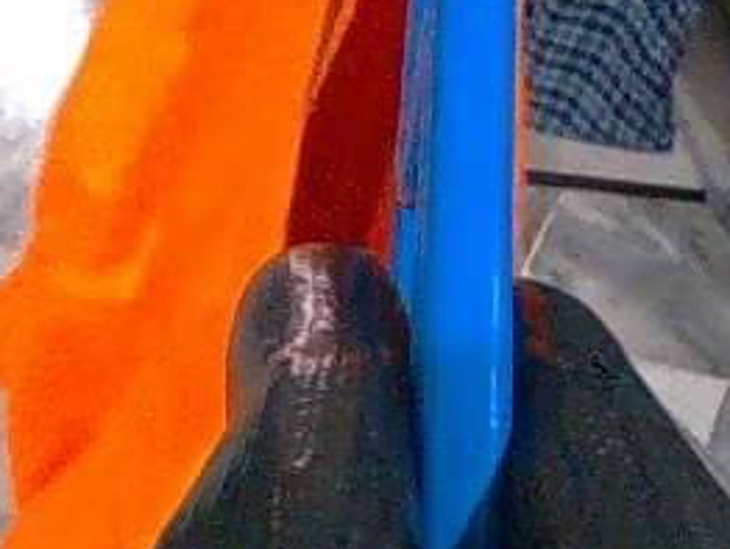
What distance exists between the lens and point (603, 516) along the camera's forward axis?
6.7 cm

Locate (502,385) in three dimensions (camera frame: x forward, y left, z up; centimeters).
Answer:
(7.4, -0.9, -0.7)

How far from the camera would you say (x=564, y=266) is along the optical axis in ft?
4.334

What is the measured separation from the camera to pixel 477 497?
7.2 centimetres

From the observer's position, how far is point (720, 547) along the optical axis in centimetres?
6.7

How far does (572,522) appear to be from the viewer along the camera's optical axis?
67 millimetres

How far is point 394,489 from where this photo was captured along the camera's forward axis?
67 millimetres

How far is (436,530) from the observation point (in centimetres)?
7.1

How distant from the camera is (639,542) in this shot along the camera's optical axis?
6.6cm

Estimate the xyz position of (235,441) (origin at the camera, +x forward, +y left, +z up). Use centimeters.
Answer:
(7.1, 0.8, -1.0)

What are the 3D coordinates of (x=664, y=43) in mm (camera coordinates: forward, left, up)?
(1191, -315, 244)

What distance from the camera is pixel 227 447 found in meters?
0.071
